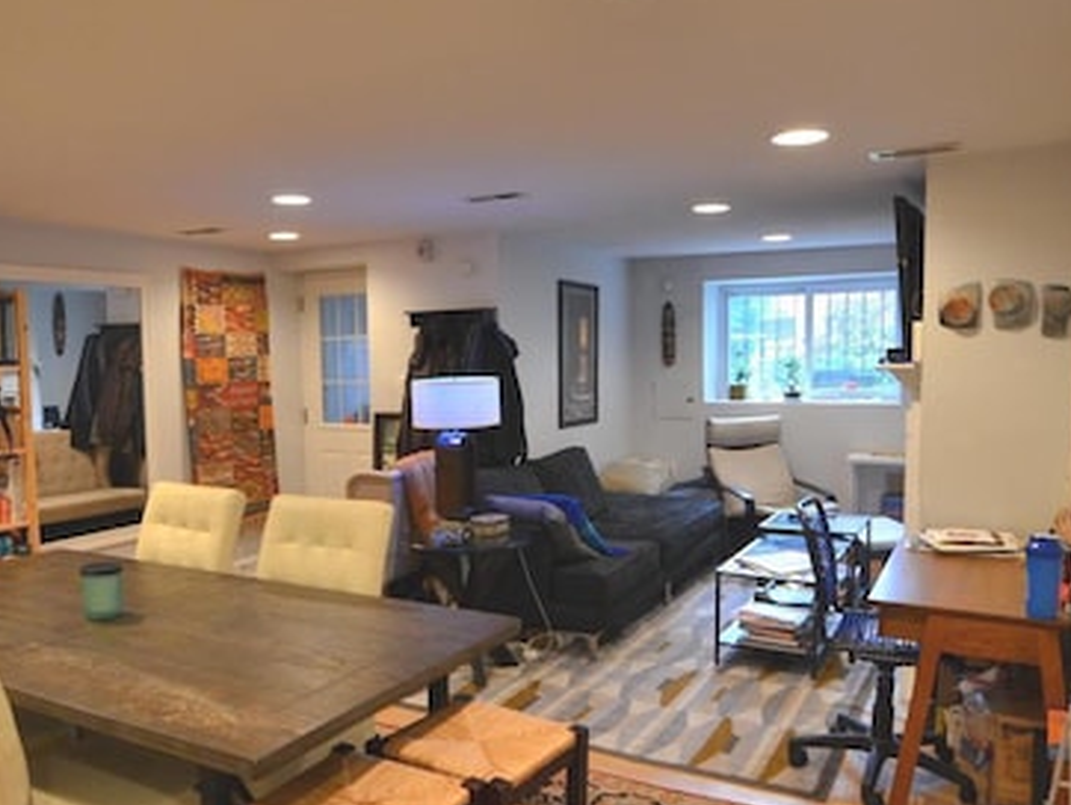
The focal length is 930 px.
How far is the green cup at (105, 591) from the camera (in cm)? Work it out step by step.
Opposite edges: (102, 561), (102, 622)
Real size ~ 15.9 cm
Size in the image = 622 - 561 = 61 px
Depth = focal length * real size / size in the image = 930 * 15.9 / 61 = 242.4 cm
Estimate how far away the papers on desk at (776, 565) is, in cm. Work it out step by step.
Opposite edges: (731, 561), (811, 567)
Real size ~ 38.0 cm
Size in the image = sqrt((811 - 731)**2 + (567 - 561)**2) = 80 px
Depth = focal length * real size / size in the image = 930 * 38.0 / 80 = 441.8 cm
